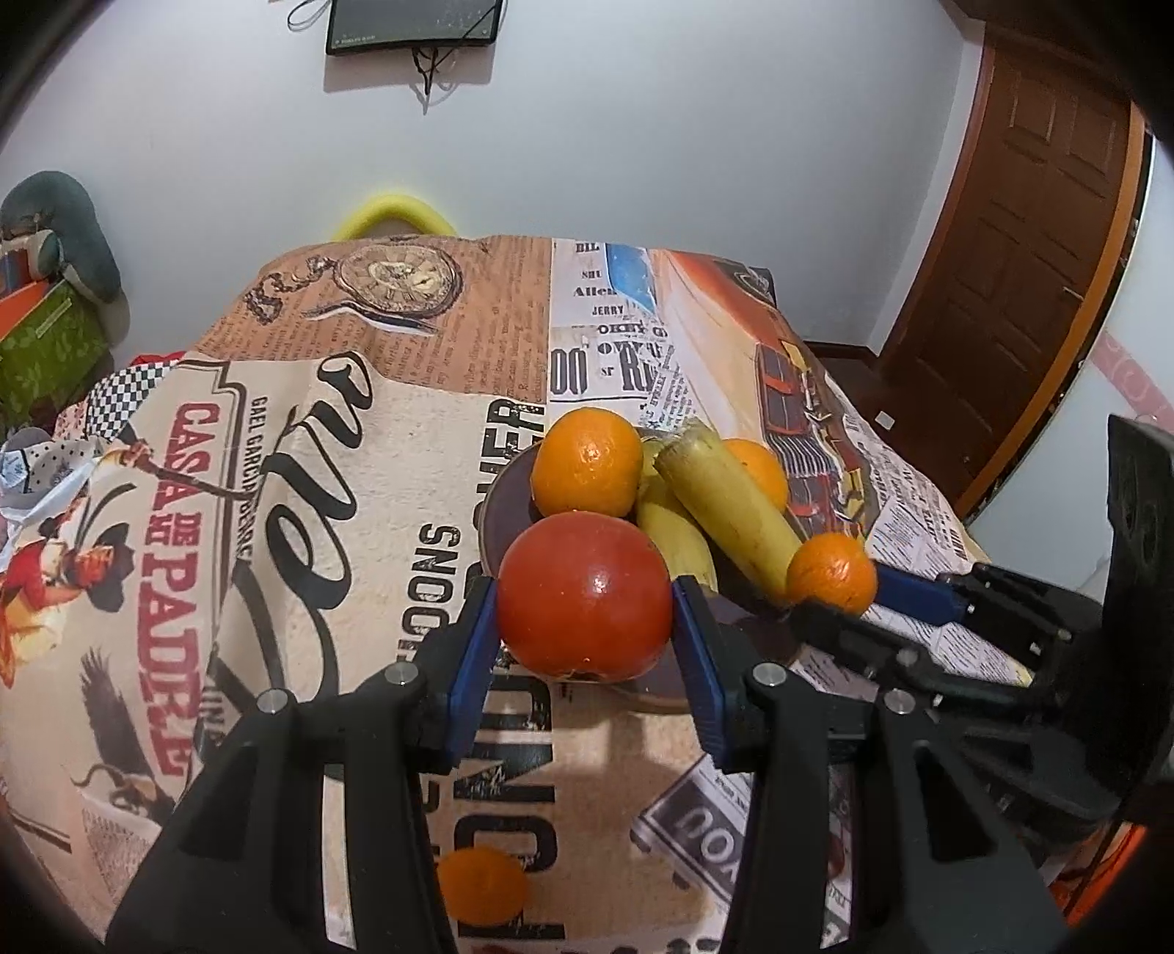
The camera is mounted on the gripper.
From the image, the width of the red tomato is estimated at 1.7 inches.
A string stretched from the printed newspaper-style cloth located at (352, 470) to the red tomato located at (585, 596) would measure 8.2 inches.
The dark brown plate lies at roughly 9.5 inches from the camera.
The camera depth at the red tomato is 3.9 inches.
